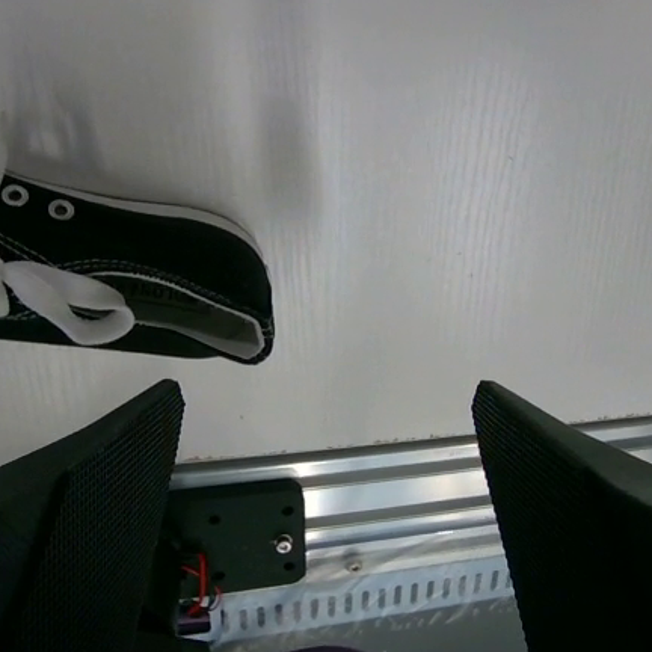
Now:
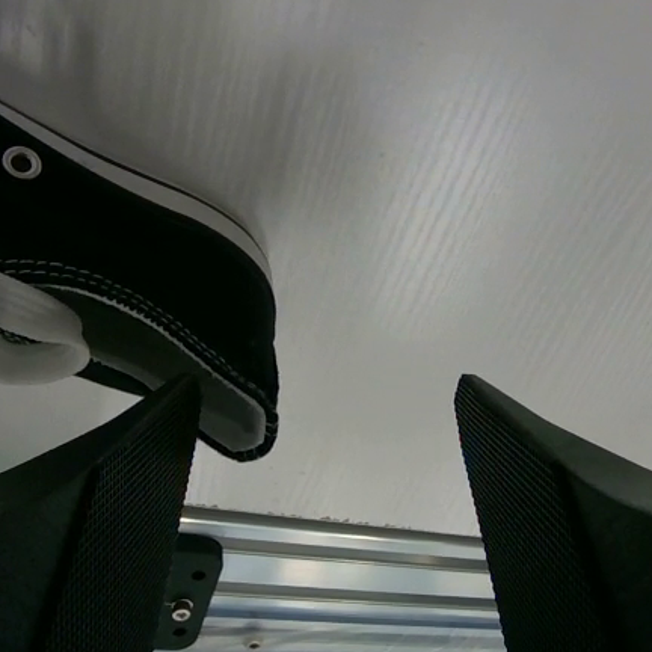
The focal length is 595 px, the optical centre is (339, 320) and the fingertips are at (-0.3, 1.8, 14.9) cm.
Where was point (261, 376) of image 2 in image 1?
[254, 303]
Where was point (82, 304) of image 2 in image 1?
[118, 281]
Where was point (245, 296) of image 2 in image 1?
[233, 257]
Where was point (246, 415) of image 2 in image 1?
[245, 328]
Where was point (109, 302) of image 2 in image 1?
[135, 276]
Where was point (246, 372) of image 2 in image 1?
[240, 300]
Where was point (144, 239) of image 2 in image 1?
[151, 236]
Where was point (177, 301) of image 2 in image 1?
[183, 267]
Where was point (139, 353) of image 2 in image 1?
[167, 308]
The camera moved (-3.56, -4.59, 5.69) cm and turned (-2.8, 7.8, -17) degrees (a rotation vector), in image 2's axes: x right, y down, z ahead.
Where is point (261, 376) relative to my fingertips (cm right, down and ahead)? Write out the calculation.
In image 1: (254, 303)
Lens distortion: small
Without the rotation = (254, 303) rotated by (2.8, -7.8, 17) degrees = (183, 236)
Disparity in y = 236 − 376 = -140 px
Pixels from centre = 236 − 320 = -84 px
Depth = (focal length × move down − pixels from centre × move ahead) / disparity = (595 × (-4.59) − (-84) × 5.69) / (-140) = (-2731.05 − (-477.96)) / (-140) = -2253.09 / (-140) = 16.1 cm
Right of the camera = (x − centre x) × depth / focal length = (261 − 339) × 16.1 / 595 = -2.1 cm
Down from the camera = (y − centre y) × depth / focal length = (376 − 320) × 16.1 / 595 = 1.5 cm
Offset = (right, down, depth) − fingertips = (-2.1, 1.5, 16.1) − (-0.3, 1.8, 14.9) = (-1.8, -0.3, 1.2) cm
Between the fingers? maybe
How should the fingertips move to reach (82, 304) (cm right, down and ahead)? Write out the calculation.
In image 1: (118, 281)
Lens distortion: small
Without the rotation = (118, 281) rotated by (2.8, -7.8, 17) degrees = (47, 169)
Disparity in y = 169 − 304 = -135 px
Pixels from centre = 169 − 320 = -151 px
Depth = (focal length × move down − pixels from centre × move ahead) / disparity = (595 × (-4.59) − (-151) × 5.69) / (-135) = (-2731.05 − (-859.19)) / (-135) = -1871.86 / (-135) = 13.9 cm
Right of the camera = (x − centre x) × depth / focal length = (82 − 339) × 13.9 / 595 = -6.0 cm
Down from the camera = (y − centre y) × depth / focal length = (304 − 320) × 13.9 / 595 = -0.4 cm
Offset = (right, down, depth) − fingertips = (-6.0, -0.4, 13.9) − (-0.3, 1.8, 14.9) = (-5.7, -2.2, -1.0) cm
Between the fingers? no
